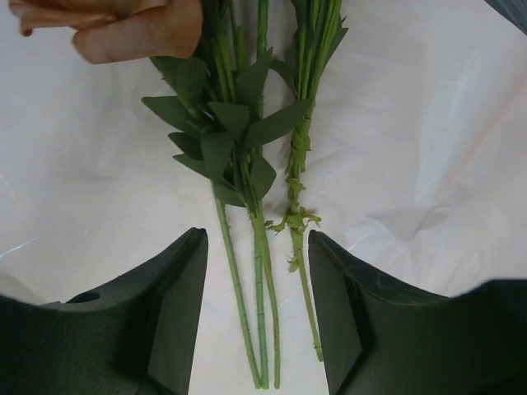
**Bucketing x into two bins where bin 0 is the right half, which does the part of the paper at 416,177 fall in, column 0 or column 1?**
column 0

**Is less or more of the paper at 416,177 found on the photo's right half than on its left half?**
more

